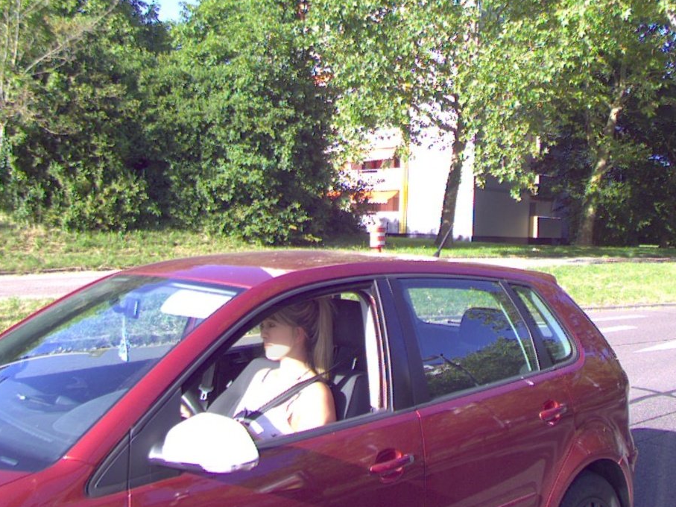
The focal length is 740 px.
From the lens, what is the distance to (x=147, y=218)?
20934 millimetres

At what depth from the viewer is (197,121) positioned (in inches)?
864

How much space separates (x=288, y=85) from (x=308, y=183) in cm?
303

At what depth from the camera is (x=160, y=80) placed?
22.6 metres

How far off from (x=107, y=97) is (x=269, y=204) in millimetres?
5796

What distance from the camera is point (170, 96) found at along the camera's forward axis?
73.1 ft

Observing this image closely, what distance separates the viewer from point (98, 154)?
68.6 ft

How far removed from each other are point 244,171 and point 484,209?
87.6 ft

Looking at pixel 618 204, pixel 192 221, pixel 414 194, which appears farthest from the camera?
pixel 414 194

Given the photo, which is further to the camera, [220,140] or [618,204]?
[618,204]

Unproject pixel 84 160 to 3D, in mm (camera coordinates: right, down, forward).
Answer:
(-7031, -2470, 20210)

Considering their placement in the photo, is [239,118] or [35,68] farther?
[239,118]

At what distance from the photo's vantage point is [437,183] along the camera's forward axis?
4696cm

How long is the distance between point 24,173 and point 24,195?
22.5 inches

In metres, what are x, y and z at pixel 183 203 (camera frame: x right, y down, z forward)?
(-4.59, -1.44, 21.67)

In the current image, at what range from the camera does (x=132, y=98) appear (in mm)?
21663

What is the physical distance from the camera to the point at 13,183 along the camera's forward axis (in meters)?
19.2

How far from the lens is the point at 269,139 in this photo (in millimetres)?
22757

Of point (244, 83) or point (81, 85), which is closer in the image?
point (81, 85)

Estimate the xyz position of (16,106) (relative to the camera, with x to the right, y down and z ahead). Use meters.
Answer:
(-7.97, -3.50, 17.98)

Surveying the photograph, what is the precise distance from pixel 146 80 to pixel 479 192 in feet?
89.7

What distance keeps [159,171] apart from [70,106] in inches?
130

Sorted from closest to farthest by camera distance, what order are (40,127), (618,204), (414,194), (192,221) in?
(40,127), (192,221), (618,204), (414,194)
